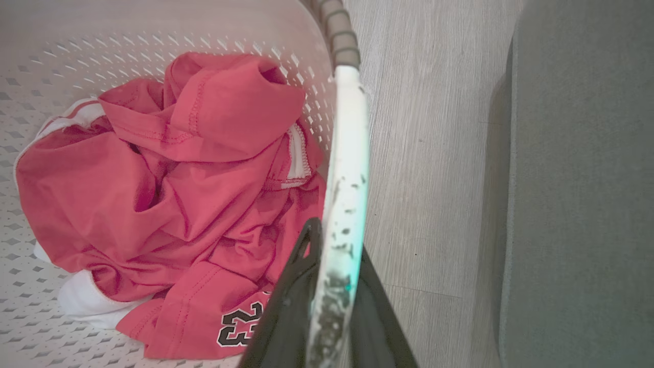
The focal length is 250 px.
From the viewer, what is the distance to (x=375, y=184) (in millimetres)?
472

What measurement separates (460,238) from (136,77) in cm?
48.8

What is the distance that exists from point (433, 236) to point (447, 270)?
5.9 cm

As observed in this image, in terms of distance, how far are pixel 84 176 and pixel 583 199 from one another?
15.46 inches

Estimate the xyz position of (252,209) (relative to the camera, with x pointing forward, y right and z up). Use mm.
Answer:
(188, -55, -20)

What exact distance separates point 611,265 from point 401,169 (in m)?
0.316

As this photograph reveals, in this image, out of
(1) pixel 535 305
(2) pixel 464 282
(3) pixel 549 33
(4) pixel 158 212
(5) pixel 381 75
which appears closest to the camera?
(4) pixel 158 212

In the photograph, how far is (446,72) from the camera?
1.672 feet

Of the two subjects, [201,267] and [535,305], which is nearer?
[201,267]

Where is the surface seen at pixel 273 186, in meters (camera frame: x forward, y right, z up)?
(0.190, -0.040, -0.002)

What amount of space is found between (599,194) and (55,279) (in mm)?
422

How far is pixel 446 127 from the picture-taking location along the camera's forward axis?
484 millimetres

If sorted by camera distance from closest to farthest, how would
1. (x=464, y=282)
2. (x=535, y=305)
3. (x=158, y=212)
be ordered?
(x=158, y=212), (x=535, y=305), (x=464, y=282)

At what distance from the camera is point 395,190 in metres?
0.467

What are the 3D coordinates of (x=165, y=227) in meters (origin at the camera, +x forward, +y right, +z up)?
(0.174, -0.111, -0.031)

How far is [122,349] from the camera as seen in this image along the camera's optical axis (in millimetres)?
162

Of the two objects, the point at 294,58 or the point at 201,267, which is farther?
the point at 201,267

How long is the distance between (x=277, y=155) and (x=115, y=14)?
0.438ft

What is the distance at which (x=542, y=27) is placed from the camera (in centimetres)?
28.4

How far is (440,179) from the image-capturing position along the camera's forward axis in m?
0.464

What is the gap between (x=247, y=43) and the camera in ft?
0.510

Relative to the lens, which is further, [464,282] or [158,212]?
[464,282]

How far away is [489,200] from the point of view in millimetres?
448
